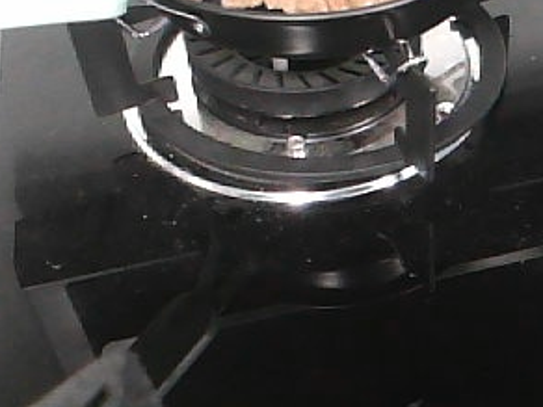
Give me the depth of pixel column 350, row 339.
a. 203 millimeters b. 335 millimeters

b.

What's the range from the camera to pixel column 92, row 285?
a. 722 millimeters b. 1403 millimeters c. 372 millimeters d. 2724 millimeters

c.

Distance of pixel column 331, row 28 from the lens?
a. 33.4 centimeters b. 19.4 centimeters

a.

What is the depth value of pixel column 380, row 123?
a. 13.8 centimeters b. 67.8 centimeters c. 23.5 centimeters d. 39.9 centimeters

d.

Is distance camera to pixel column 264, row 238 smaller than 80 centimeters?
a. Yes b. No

a.

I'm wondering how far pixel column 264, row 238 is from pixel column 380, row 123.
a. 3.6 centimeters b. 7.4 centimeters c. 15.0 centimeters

b.

